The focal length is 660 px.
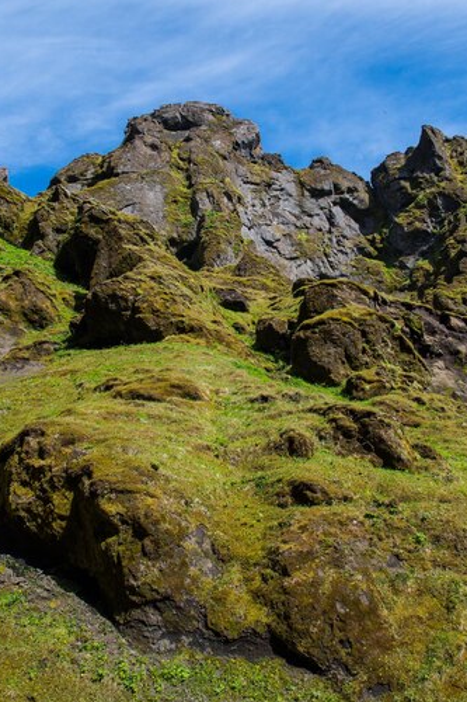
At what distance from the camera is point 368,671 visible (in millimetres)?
19824

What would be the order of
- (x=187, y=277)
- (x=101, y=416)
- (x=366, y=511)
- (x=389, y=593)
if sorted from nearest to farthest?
1. (x=389, y=593)
2. (x=366, y=511)
3. (x=101, y=416)
4. (x=187, y=277)

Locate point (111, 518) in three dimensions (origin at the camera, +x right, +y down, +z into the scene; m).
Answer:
(-4.19, 5.77, 22.86)

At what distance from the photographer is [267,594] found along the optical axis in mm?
22110

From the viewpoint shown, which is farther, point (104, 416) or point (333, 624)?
point (104, 416)

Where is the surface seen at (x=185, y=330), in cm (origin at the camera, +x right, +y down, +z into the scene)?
(-426, -180, 5951)

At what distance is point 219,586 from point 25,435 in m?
10.9

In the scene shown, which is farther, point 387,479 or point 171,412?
point 171,412

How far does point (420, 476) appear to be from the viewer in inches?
1238

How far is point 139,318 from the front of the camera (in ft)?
193

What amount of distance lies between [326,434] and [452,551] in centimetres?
991

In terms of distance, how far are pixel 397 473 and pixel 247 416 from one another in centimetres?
1003

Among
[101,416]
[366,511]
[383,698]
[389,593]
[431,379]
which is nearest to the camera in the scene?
[383,698]

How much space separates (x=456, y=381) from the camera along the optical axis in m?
65.6

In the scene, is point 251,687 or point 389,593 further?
point 389,593

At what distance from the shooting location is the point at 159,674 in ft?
62.8

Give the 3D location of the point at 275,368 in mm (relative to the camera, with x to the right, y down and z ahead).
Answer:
(3827, 1609, 60028)

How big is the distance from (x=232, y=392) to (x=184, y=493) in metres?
17.6

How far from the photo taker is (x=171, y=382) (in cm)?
4065

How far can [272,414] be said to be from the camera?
37676 millimetres

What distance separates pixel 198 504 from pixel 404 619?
28.0ft

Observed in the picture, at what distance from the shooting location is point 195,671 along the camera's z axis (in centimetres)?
1948

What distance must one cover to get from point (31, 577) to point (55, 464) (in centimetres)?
486
